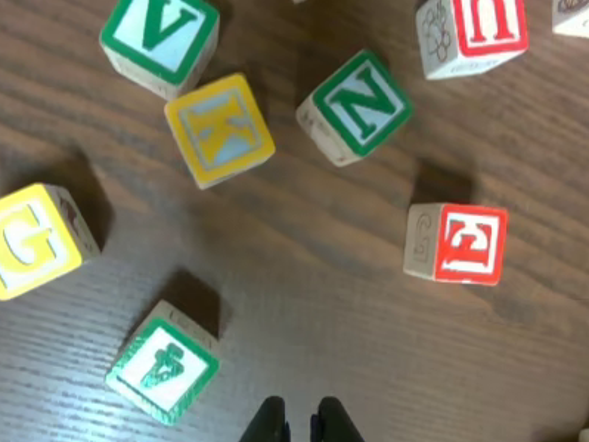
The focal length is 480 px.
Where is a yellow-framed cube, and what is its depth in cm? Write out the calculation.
Location: (25, 234)
Opposite edges: (6, 196), (48, 280)
Apparent span = √((48 - 6)² + (280 - 196)²) = 94 px
Physical span ≈ 3.0 cm
Depth = focal length · physical span / apparent span = 480 · 3.0 / 94 = 15.3 cm
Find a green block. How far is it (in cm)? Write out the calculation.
Location: (161, 374)
Opposite edges: (132, 340), (201, 391)
Apparent span = √((201 - 132)² + (391 - 340)²) = 86 px
Physical span ≈ 3.0 cm
Depth = focal length · physical span / apparent span = 480 · 3.0 / 86 = 16.7 cm
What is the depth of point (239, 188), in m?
0.198
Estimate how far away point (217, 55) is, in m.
0.192
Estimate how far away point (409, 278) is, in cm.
21.6
